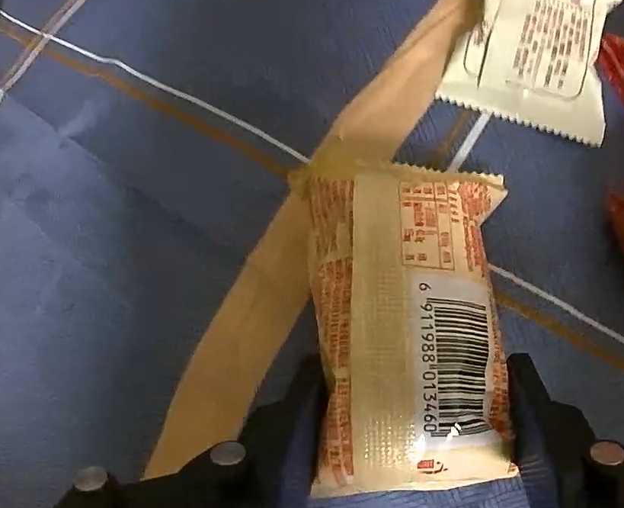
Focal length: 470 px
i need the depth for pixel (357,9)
7.3 in
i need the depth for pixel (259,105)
7.0 in
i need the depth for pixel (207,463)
3.1 in
